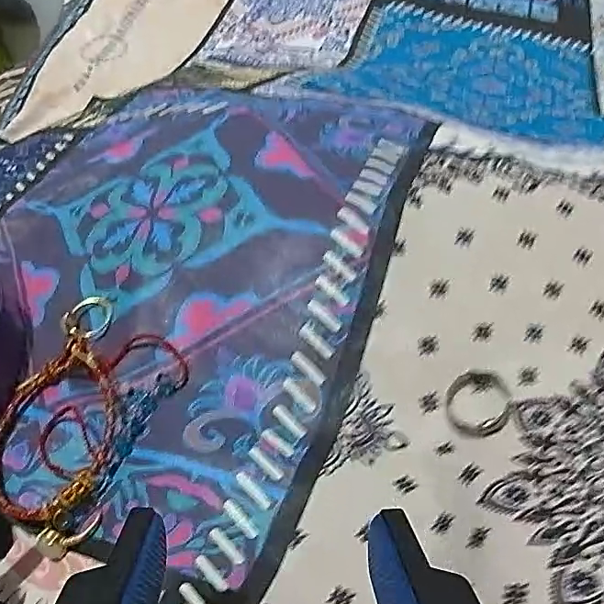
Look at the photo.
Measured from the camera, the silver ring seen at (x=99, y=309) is 229 millimetres away.
